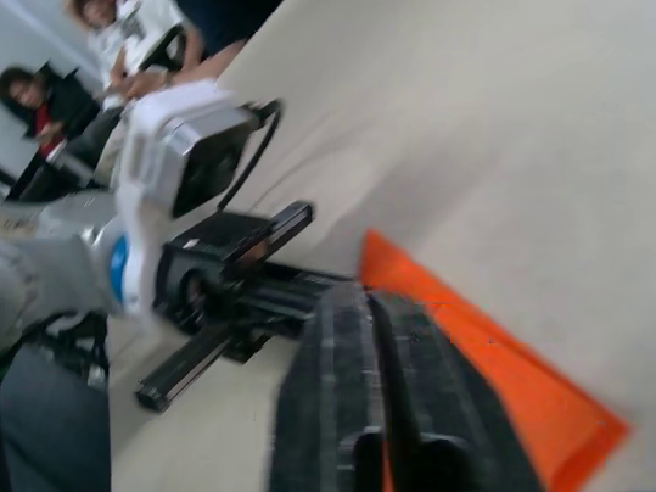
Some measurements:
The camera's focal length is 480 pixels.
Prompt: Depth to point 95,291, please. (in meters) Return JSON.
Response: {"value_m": 0.248}

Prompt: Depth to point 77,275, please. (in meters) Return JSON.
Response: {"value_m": 0.244}

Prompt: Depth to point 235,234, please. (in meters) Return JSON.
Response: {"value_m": 0.214}

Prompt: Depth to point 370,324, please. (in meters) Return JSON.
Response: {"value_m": 0.078}

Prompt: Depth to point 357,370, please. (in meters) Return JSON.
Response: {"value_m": 0.068}

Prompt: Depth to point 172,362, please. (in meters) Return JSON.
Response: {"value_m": 0.188}

